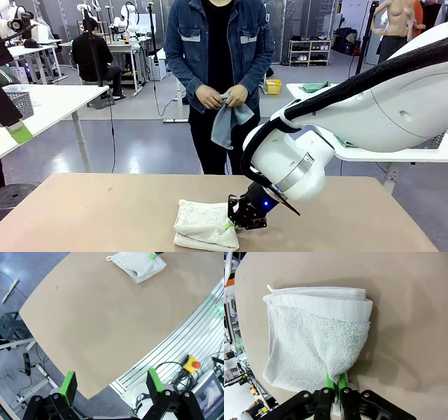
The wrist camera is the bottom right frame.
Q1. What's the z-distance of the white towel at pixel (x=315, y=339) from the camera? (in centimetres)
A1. About 14.5 cm.

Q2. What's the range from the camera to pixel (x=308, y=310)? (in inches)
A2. About 5.5 in.

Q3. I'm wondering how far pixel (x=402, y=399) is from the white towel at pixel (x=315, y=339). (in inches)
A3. About 4.8 in.

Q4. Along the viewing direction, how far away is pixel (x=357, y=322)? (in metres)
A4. About 0.109 m.

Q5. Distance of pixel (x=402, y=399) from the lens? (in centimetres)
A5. About 11.8 cm.

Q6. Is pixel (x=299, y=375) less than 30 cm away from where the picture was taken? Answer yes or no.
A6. Yes.

